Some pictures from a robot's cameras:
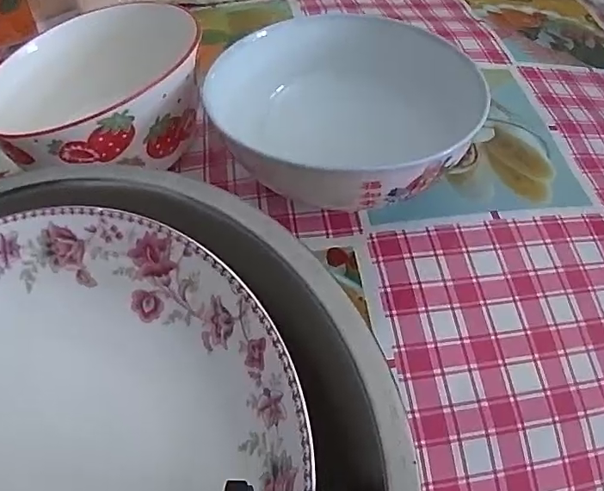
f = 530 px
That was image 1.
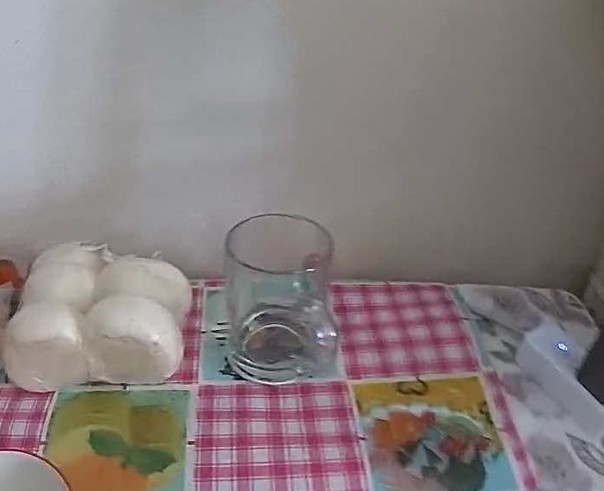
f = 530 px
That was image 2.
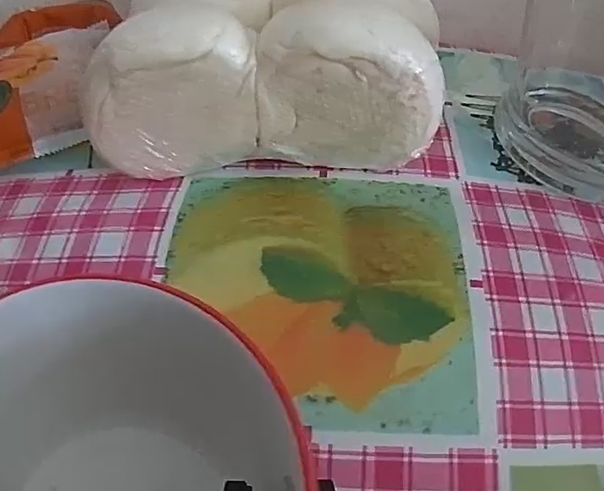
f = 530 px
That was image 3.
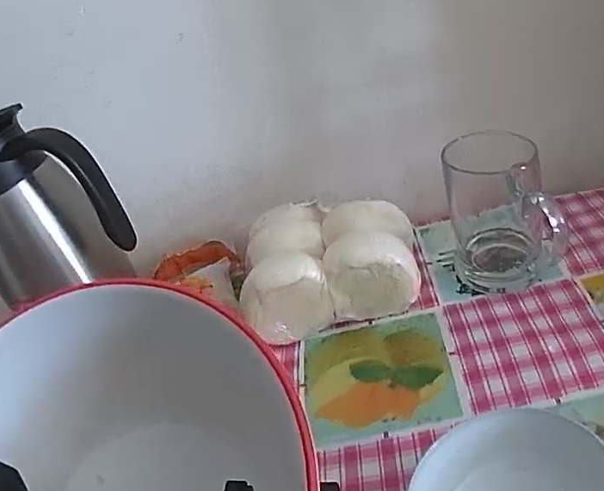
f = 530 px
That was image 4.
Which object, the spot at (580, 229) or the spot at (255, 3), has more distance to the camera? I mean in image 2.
The spot at (580, 229)
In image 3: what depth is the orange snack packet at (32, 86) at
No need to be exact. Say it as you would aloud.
Two hundred thirty-one millimetres
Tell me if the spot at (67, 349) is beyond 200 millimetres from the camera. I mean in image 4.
No
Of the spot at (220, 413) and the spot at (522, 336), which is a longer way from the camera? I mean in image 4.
The spot at (522, 336)
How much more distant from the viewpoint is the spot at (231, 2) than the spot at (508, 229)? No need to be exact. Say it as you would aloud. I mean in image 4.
Seventy-four millimetres
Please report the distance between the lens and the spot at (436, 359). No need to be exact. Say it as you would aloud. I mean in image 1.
One hundred eighty-eight millimetres
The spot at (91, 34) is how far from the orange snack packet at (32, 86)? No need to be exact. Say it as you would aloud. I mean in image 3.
Sixty-two millimetres
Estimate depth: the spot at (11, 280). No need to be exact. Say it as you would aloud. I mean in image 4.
Four hundred twenty-six millimetres
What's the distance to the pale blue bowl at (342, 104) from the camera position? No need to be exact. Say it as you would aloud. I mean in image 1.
Two hundred thirty-eight millimetres
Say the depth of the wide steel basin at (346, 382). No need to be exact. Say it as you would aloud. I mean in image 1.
One hundred twenty-three millimetres
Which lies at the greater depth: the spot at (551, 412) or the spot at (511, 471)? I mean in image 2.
The spot at (551, 412)
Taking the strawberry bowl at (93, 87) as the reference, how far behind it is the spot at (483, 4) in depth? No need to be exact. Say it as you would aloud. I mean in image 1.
Ninety millimetres
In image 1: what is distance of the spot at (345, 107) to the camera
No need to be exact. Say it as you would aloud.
Two hundred thirty-eight millimetres
